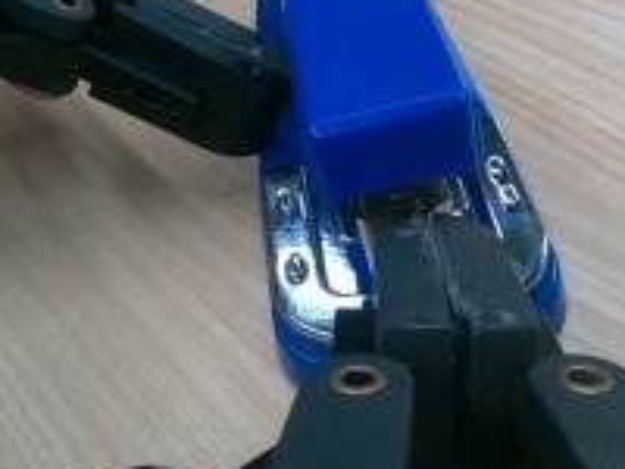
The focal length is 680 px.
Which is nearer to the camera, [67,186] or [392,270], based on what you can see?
[392,270]

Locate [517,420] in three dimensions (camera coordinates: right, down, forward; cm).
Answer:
(2.3, 2.0, 7.3)

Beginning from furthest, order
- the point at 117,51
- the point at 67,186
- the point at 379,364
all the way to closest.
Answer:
the point at 67,186 > the point at 117,51 > the point at 379,364

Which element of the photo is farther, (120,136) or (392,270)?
(120,136)

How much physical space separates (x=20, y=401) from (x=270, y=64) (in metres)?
0.088

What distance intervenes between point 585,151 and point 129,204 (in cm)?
11.3

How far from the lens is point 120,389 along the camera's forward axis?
0.470 feet

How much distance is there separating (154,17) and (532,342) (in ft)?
0.346

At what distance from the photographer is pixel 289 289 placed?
11.5cm

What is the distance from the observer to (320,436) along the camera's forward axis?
0.061 m

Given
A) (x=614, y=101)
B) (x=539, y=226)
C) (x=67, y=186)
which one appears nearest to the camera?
(x=539, y=226)

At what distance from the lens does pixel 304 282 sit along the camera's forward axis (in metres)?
0.115

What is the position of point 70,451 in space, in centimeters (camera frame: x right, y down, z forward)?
(-4.7, 4.2, 13.7)

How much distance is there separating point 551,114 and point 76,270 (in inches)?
4.79

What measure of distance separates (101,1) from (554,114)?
4.23 inches

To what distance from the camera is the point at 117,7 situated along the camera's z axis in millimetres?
140

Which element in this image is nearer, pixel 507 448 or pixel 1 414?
pixel 507 448

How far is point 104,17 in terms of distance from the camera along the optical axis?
0.145m

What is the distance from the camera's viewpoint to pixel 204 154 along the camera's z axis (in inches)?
7.19

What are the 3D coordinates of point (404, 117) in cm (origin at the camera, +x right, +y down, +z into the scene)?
(1.1, -1.4, 8.3)

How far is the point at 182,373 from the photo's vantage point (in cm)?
14.2

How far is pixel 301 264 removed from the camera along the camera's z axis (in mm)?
119

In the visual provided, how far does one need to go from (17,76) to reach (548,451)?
0.120 m
